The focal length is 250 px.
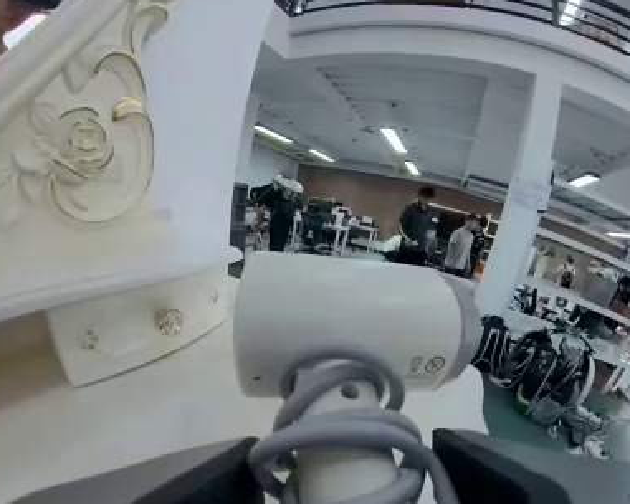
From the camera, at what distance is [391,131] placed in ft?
11.848

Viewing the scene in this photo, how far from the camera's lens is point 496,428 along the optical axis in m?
0.905

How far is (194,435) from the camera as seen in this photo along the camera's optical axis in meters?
0.129

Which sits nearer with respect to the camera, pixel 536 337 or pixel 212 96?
pixel 212 96

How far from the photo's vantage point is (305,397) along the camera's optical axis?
0.084 m

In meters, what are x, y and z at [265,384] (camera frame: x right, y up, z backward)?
(-0.023, -0.056, -0.097)

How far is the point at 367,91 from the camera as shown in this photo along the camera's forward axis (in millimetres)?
3088

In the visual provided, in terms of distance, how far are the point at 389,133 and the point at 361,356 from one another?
13.779 ft

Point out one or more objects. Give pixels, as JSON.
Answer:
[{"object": "grey cord", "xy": [349, 503]}]

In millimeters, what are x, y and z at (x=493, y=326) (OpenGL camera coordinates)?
(1207, -462, -1372)

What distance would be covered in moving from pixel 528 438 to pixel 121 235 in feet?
5.968

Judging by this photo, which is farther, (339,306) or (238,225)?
(238,225)

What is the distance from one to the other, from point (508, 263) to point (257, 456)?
2070 mm

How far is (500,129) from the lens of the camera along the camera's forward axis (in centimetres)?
262.9

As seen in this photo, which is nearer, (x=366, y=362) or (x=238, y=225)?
(x=366, y=362)

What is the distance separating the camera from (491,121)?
8.343 feet

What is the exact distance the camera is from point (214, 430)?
136 millimetres

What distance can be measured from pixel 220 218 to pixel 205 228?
4.1 centimetres
